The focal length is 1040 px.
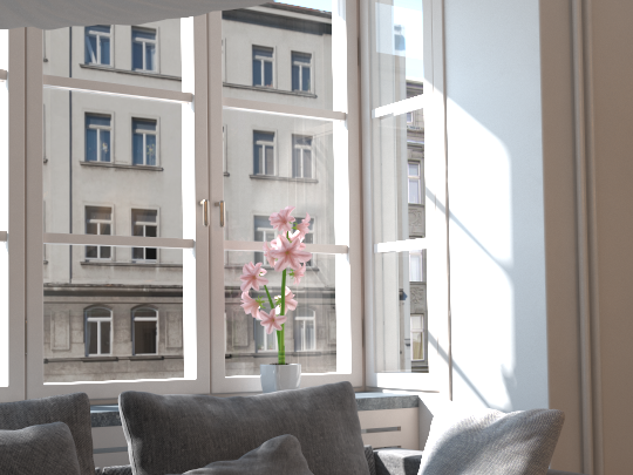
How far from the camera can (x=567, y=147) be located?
346 cm

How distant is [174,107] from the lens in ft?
175

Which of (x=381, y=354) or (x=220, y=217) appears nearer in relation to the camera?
(x=220, y=217)

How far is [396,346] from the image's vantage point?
3096 centimetres

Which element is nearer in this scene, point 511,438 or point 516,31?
point 511,438

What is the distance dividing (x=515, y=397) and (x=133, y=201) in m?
50.5

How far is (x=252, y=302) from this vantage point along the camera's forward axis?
3728 millimetres

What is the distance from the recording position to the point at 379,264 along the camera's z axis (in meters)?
17.4

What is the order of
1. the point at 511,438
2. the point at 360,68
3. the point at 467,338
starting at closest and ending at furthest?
the point at 511,438 < the point at 467,338 < the point at 360,68

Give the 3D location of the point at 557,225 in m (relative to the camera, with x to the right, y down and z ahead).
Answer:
(0.78, -0.04, 3.41)

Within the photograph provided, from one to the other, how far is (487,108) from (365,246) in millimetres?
803

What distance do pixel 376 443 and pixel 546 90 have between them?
1.35 meters

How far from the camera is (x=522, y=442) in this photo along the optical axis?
2779 millimetres

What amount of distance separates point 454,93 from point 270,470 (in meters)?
1.59

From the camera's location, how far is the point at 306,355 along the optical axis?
172 feet

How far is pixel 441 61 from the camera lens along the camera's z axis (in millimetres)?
3803

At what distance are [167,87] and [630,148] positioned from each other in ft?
168

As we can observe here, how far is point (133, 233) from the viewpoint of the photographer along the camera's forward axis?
5273 centimetres

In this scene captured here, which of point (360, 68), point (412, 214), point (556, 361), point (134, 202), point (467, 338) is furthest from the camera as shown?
point (412, 214)

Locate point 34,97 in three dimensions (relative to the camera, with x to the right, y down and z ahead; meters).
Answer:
(-0.93, -0.46, 3.41)

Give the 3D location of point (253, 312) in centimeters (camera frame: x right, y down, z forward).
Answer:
(-23, 27, 372)

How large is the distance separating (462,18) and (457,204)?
657mm

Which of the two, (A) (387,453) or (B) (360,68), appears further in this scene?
(B) (360,68)
